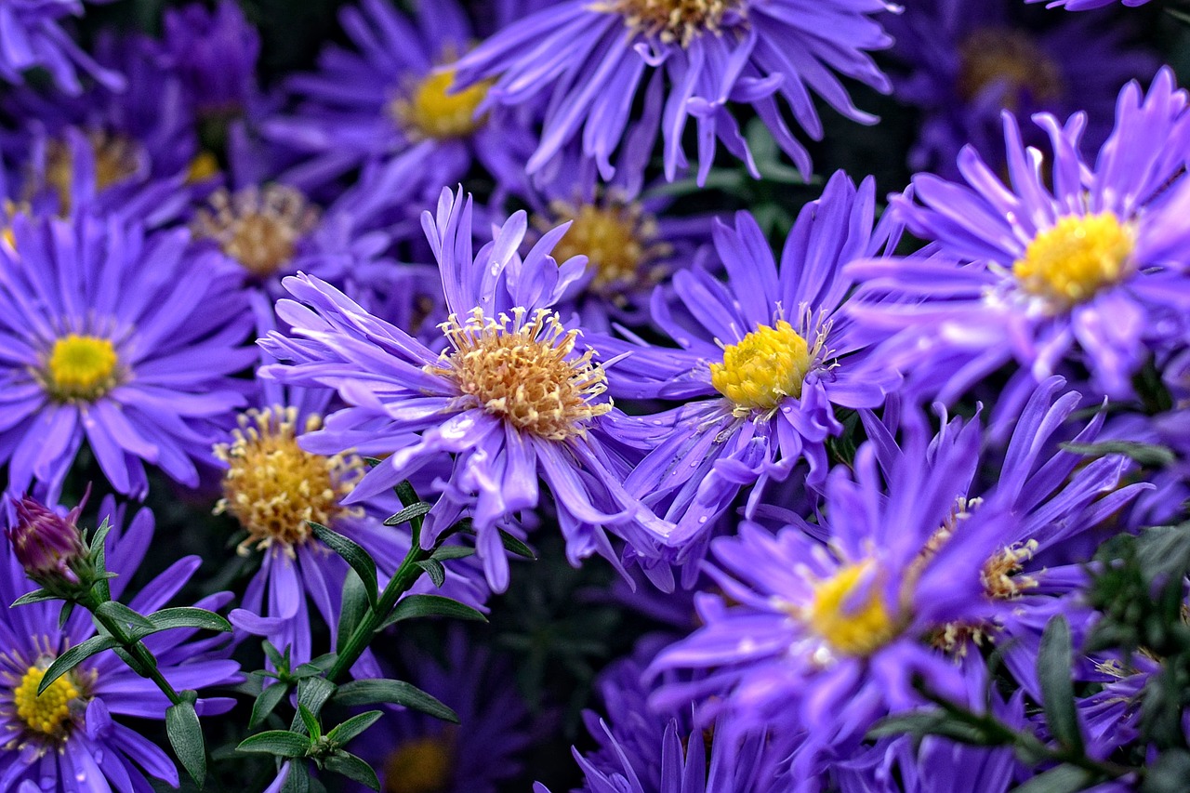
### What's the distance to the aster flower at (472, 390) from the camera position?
That's 14.0 centimetres.

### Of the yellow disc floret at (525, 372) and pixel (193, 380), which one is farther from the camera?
Pixel (193, 380), by depth.

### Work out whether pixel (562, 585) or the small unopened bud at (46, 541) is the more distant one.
Pixel (562, 585), I'd say.

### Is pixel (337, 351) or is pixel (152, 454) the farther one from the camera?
That's pixel (152, 454).

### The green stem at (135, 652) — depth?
13.9 centimetres.

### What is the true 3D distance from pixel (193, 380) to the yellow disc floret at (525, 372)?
I get 4.1 centimetres.

